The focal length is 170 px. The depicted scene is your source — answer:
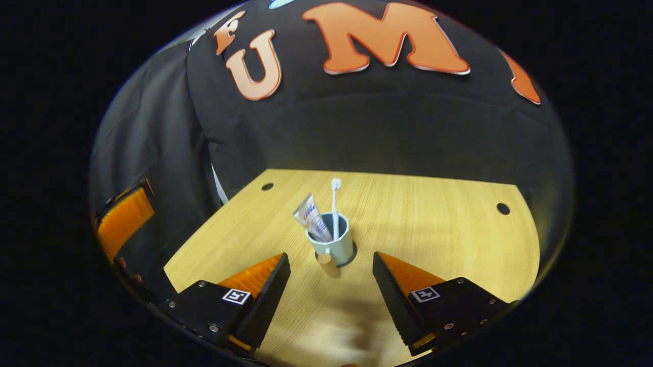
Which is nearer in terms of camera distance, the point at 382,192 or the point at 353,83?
the point at 353,83

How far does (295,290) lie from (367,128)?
0.478 metres

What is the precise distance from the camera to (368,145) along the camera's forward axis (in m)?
0.452

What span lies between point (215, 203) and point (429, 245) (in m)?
0.949

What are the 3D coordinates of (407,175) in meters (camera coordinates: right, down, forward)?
(0.254, -0.044, 0.470)

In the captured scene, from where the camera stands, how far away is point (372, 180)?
49.4 cm

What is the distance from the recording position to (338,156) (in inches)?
20.98

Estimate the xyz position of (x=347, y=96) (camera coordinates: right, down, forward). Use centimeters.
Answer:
(5.2, -26.7, 35.8)

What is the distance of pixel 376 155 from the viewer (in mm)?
467

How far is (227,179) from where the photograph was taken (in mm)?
762

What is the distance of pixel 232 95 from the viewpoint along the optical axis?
47.1cm

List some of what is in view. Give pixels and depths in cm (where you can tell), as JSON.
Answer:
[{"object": "light blue toothbrush", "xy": [335, 203]}, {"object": "wooden desktop", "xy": [439, 230], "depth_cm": 29.3}, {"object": "dark round coaster", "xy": [352, 258], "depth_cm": 29.9}, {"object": "pale blue cup", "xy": [334, 245], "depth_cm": 24.1}, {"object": "white toothpaste tube", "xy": [310, 219], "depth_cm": 23.5}, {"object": "wooden knob", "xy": [327, 265], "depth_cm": 22.0}]

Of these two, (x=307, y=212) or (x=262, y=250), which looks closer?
(x=307, y=212)

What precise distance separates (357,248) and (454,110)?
1.407 feet

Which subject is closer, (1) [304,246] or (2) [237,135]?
(1) [304,246]

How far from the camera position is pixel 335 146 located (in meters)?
0.508

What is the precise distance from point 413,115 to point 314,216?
347 mm

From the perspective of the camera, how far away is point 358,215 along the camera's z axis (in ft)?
1.307
